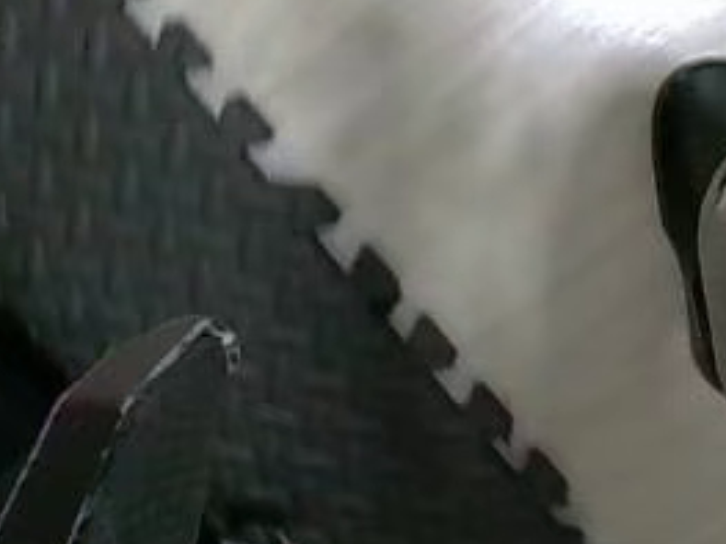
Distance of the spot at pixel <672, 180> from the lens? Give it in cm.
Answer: The camera is 61.6 cm from the spot at pixel <672, 180>.
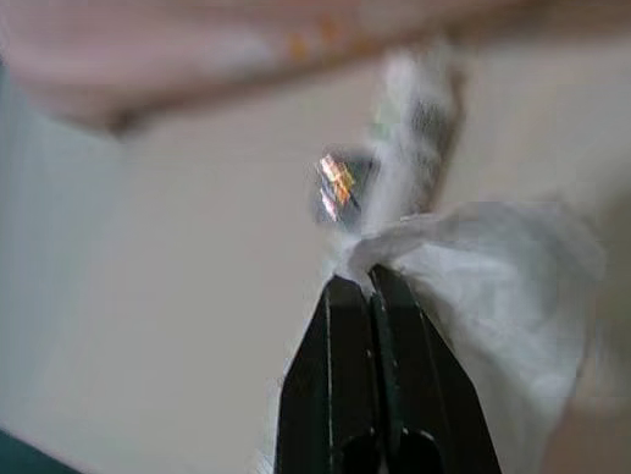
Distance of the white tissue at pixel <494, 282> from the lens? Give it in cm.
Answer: The camera is 10.0 cm from the white tissue at pixel <494, 282>.
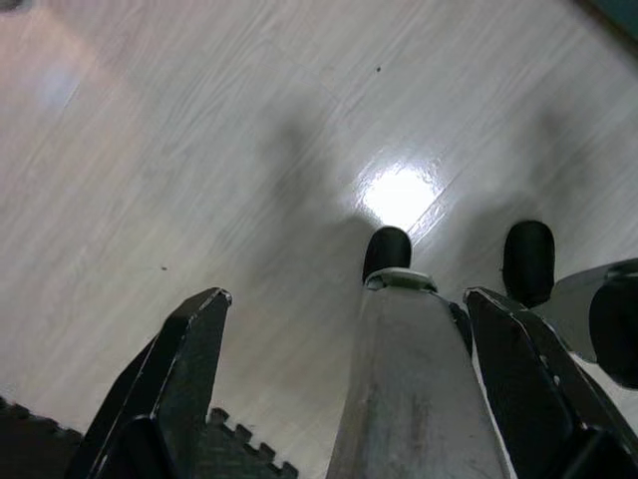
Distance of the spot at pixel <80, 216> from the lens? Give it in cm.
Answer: The camera is 67.8 cm from the spot at pixel <80, 216>.
